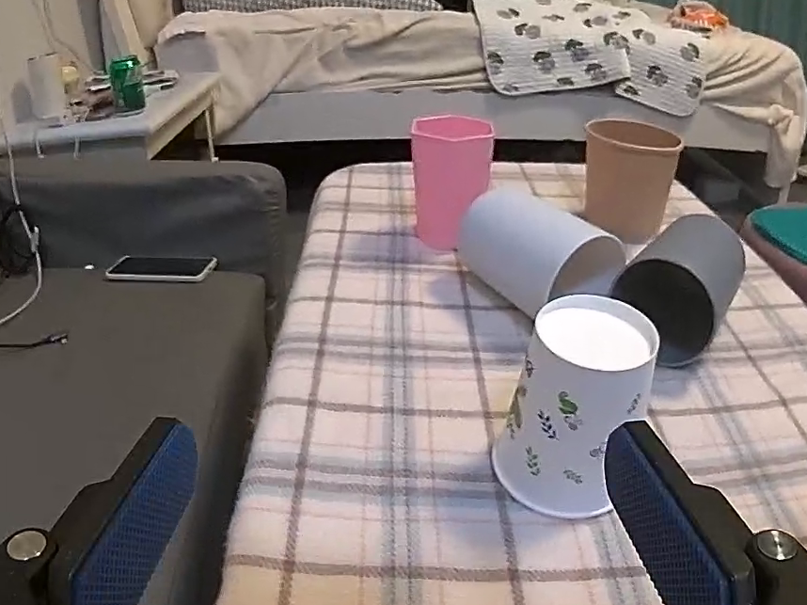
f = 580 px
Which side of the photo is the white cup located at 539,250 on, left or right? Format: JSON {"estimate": "right"}
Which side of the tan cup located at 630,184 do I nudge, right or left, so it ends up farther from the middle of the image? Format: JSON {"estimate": "left"}
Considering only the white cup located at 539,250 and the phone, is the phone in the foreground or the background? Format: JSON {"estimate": "the background"}
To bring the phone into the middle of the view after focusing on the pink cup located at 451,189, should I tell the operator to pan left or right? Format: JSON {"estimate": "left"}
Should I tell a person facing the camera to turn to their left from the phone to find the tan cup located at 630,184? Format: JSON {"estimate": "yes"}
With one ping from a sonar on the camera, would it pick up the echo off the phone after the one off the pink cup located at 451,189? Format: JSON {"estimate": "yes"}
